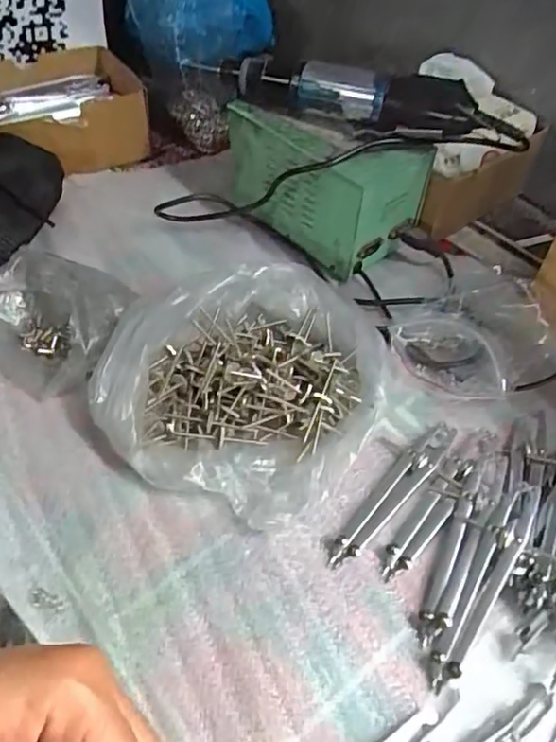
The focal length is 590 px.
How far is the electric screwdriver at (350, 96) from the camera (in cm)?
48.1
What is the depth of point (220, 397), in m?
0.39
